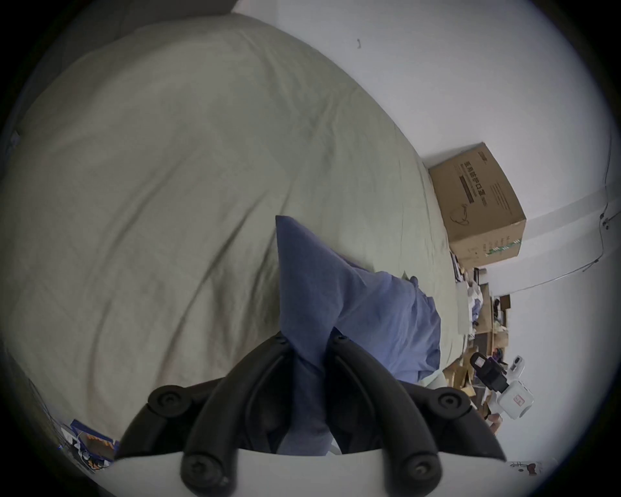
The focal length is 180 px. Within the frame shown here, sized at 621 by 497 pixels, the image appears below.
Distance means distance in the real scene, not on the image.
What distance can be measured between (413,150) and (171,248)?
1189mm

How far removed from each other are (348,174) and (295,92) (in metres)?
0.194

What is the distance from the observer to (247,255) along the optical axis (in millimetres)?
148

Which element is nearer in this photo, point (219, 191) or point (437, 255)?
point (219, 191)

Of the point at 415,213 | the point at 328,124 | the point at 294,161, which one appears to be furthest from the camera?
the point at 415,213

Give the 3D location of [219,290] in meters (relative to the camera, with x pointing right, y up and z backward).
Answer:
(-0.068, -0.031, -0.125)

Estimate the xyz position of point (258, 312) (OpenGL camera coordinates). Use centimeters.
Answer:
(-4.3, -5.2, -14.1)

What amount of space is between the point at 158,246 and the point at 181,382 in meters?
0.099

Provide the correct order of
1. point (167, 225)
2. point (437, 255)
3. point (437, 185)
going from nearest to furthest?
point (167, 225) < point (437, 255) < point (437, 185)

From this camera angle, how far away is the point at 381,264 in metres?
0.278

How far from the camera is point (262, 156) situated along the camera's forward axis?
0.182 metres

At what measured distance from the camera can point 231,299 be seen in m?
0.130

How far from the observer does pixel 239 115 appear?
0.173m

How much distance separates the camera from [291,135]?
8.67 inches

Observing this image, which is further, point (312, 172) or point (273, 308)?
point (312, 172)

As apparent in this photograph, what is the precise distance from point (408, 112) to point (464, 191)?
0.557m

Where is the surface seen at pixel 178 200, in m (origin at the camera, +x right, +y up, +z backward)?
(-0.105, 0.039, -0.118)

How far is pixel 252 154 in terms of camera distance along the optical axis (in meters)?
0.174

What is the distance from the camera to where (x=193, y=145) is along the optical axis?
0.436ft

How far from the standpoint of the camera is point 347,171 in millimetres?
283

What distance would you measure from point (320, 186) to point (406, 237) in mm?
252

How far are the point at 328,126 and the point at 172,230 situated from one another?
0.309 metres
